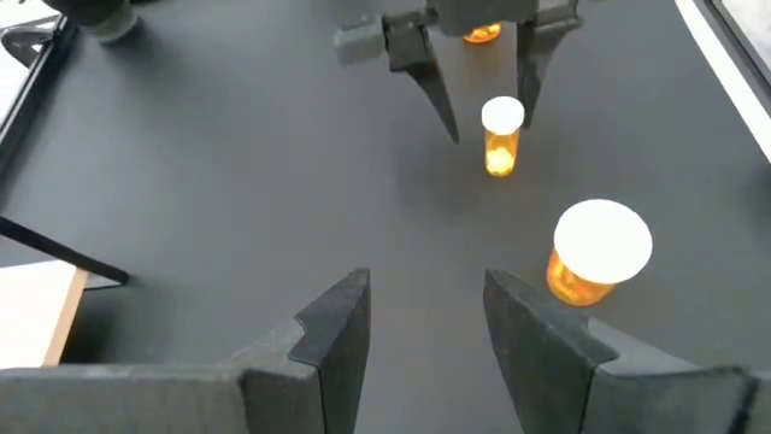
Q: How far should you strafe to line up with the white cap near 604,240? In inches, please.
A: right by 4.0in
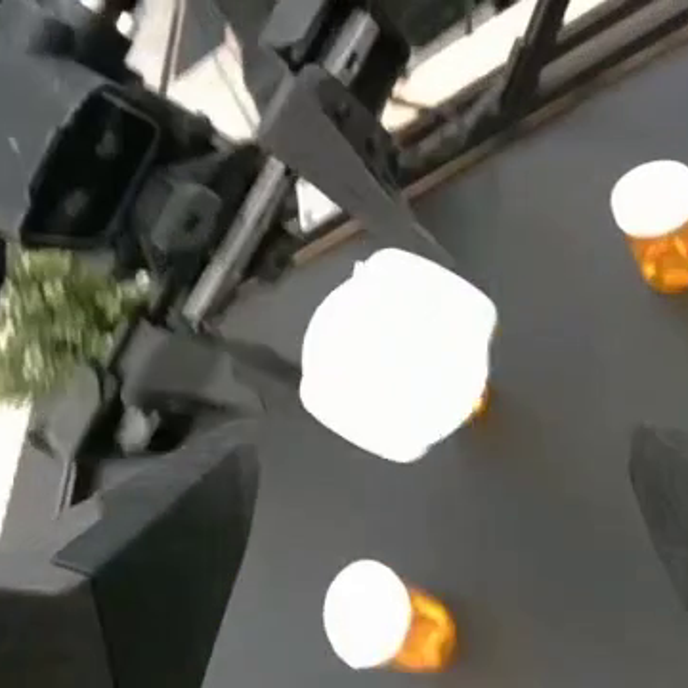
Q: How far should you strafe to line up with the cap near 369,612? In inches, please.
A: left by 0.7in
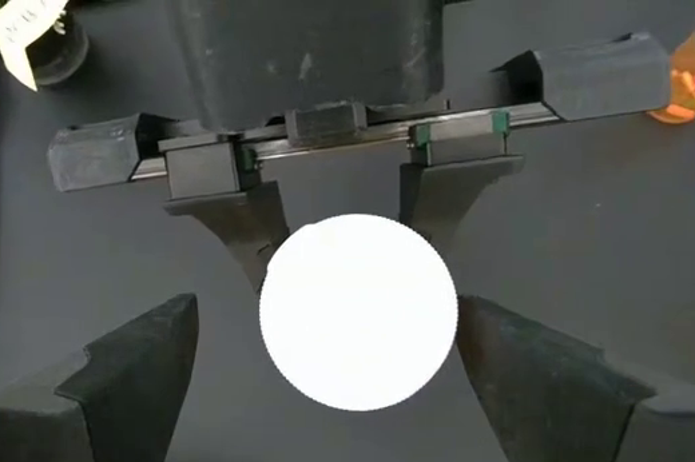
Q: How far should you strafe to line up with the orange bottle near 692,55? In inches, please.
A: right by 8.7in
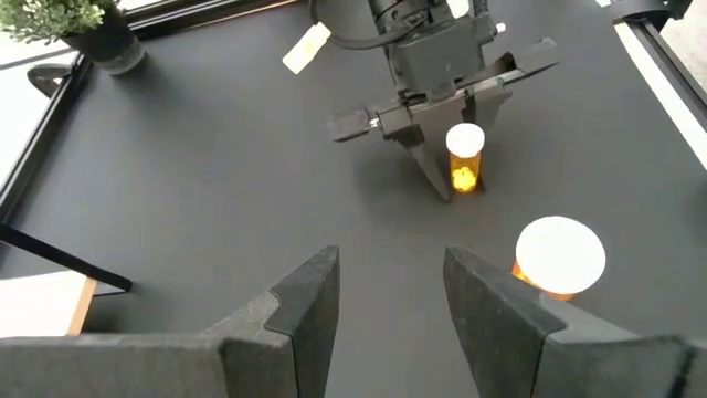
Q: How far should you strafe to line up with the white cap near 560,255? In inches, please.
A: right by 4.2in
